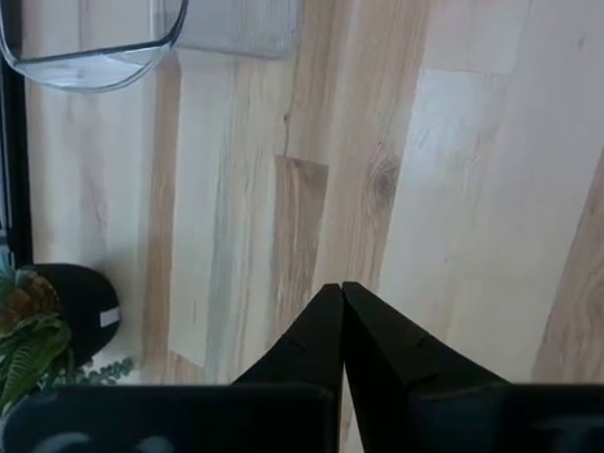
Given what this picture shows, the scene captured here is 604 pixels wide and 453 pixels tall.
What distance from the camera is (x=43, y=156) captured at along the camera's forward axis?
0.428 metres

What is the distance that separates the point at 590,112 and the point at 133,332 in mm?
385

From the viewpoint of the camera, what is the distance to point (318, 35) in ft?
0.801

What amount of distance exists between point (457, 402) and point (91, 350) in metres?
0.391

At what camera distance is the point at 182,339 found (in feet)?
1.172

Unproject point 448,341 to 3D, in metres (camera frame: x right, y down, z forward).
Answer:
(0.081, 0.064, 0.233)

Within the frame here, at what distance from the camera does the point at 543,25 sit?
0.610 feet

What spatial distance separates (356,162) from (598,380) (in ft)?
0.530

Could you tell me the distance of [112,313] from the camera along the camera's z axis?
1.265 feet

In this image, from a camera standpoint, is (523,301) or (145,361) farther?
(145,361)

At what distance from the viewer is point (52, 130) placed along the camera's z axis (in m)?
0.411

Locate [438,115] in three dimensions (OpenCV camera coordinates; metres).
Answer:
(0.070, -0.057, 0.216)

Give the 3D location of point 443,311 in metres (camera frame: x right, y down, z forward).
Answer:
(0.078, 0.047, 0.232)

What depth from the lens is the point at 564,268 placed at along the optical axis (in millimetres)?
197

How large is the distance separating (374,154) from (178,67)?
0.543 ft

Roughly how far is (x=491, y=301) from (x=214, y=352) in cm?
21.7

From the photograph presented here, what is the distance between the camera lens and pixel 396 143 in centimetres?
23.0

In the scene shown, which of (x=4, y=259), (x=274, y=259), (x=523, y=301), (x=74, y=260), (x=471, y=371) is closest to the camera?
(x=471, y=371)

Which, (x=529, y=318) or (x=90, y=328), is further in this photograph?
(x=90, y=328)

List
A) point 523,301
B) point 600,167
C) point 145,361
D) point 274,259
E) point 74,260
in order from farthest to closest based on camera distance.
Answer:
point 74,260 → point 145,361 → point 274,259 → point 523,301 → point 600,167

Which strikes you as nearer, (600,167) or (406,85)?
(600,167)

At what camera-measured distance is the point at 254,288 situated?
0.303 meters

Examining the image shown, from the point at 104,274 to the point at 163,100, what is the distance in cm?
18.5
